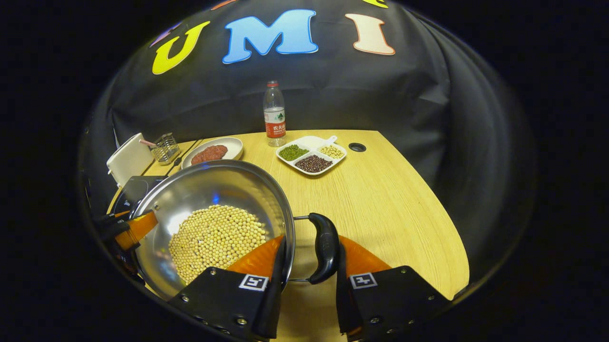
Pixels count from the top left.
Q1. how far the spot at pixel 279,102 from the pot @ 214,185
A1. 30.2 centimetres

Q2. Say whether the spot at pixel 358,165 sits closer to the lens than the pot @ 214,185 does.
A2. no

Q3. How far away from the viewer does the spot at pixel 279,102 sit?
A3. 37.8 centimetres

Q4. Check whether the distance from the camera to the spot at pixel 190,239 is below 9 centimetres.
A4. no

